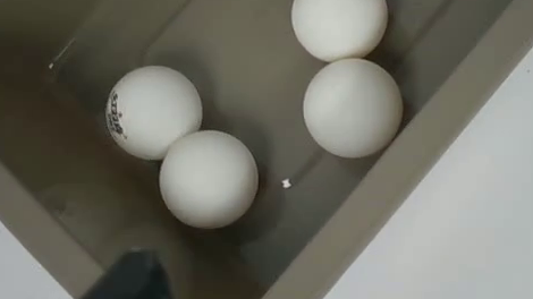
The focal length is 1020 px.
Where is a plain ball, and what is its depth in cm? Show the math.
Location: (354, 96)
Opposite edges: (303, 108), (402, 108)
Apparent span = 402 - 303 = 99 px
Physical span: about 4.0 cm
Distance = focal length * physical span / apparent span = 1020 * 4.0 / 99 = 41.2 cm
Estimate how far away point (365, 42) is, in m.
0.43
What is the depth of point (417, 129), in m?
0.32
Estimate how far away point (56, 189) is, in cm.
36.5
